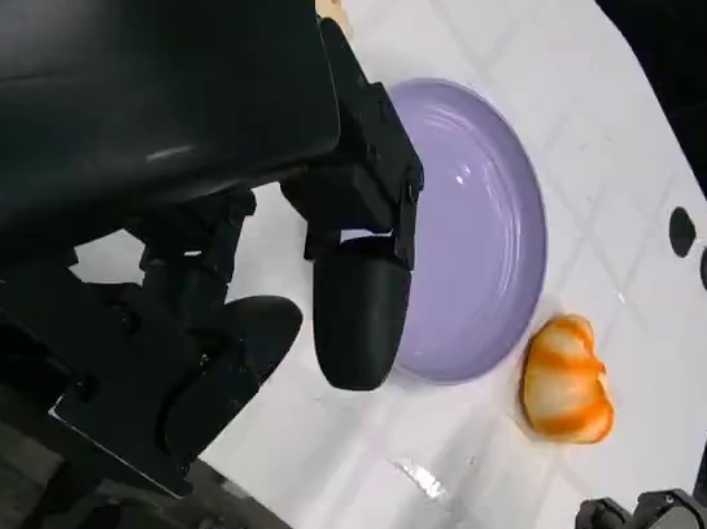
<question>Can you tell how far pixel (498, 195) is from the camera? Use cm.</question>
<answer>~38.9 cm.</answer>
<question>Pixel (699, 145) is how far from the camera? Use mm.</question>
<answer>~853 mm.</answer>
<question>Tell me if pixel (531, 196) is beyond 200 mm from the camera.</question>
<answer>Yes.</answer>
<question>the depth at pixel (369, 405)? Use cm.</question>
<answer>~32.0 cm.</answer>
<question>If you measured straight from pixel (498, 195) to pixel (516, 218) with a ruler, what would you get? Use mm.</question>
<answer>~23 mm.</answer>
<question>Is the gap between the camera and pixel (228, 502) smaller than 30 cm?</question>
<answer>No.</answer>
